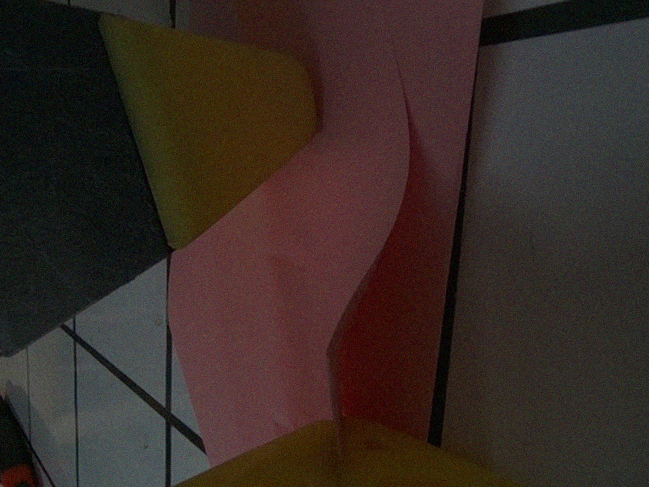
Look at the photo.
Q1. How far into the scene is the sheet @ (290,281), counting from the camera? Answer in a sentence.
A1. The range from the camera to the sheet @ (290,281) is 4.3 inches.

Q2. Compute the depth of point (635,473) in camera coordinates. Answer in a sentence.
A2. Seen from the camera, point (635,473) lies at a depth of 2.4 inches.

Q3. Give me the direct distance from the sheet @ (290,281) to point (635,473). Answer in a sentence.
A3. Measured point to point, the sheet @ (290,281) and point (635,473) are 2.7 inches apart.

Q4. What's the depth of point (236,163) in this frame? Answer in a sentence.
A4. The distance from the camera to point (236,163) is 3.4 inches.

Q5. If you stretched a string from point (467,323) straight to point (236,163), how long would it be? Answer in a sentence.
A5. The distance of point (467,323) from point (236,163) is about 1.8 inches.

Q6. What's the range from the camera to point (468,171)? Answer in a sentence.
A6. The depth of point (468,171) is 3.0 inches.

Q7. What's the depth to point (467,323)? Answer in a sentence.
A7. Measured from the camera, point (467,323) is 3.1 inches away.

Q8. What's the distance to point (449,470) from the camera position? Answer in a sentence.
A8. Point (449,470) sits 2.7 inches from the camera.

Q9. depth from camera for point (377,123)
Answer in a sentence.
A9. The image puts point (377,123) at a depth of 3.5 inches.

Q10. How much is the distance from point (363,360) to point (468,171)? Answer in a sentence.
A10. The straight-line distance between point (363,360) and point (468,171) is 1.6 inches.

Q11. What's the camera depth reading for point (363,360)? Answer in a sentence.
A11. In camera coordinates, point (363,360) has a depth of 3.7 inches.

